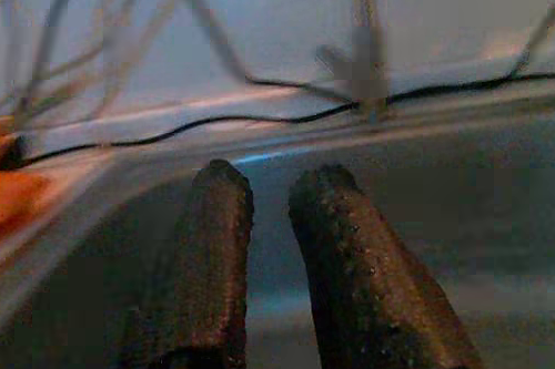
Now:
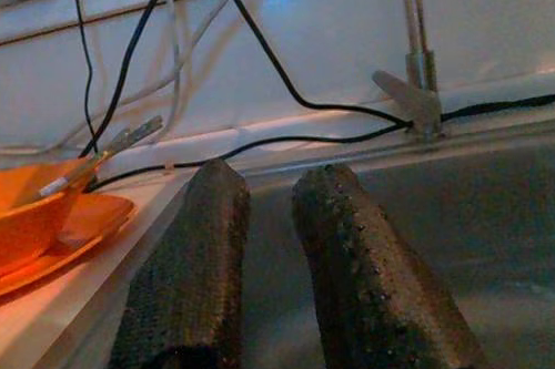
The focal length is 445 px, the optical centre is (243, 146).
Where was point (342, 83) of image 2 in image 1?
[288, 60]
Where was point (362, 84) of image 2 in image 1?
[309, 62]
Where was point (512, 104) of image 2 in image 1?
[461, 87]
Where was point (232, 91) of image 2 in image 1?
[172, 66]
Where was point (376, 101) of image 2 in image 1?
[323, 80]
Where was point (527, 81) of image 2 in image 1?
[477, 64]
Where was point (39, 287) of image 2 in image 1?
out of view
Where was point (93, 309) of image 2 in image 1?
out of view
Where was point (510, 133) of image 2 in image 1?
[456, 115]
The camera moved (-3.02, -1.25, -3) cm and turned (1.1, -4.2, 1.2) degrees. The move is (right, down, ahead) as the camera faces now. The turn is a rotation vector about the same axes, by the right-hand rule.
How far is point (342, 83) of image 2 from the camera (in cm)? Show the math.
Same point in image 1: (288, 60)
Lens distortion: small
With the camera's turn undone = (288, 60) rotated by (-1.1, 4.2, -1.2) degrees = (319, 67)
Shift in x = 319 - 342 = -23 px
Pixels from centre = 319 - 243 = 76 px
Depth = (focal length * move right - pixels from centre * move ahead) / shift = (445 * (-3.02) - 76 * (-3)) / (-23) = (-1343.9 - (-228)) / (-23) = -1115.9 / (-23) = 48.5 cm
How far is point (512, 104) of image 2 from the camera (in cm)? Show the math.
Same point in image 1: (461, 87)
Lens distortion: small
With the camera's turn undone = (461, 87) rotated by (-1.1, 4.2, -1.2) degrees = (501, 88)
Shift in y = 88 - 104 = -16 px
Pixels from centre = 88 - 146 = -58 px
Depth = (focal length * move down - pixels from centre * move ahead) / shift = (445 * (-1.25) - (-58) * (-3)) / (-16) = (-556.25 - 174) / (-16) = -730.25 / (-16) = 45.6 cm
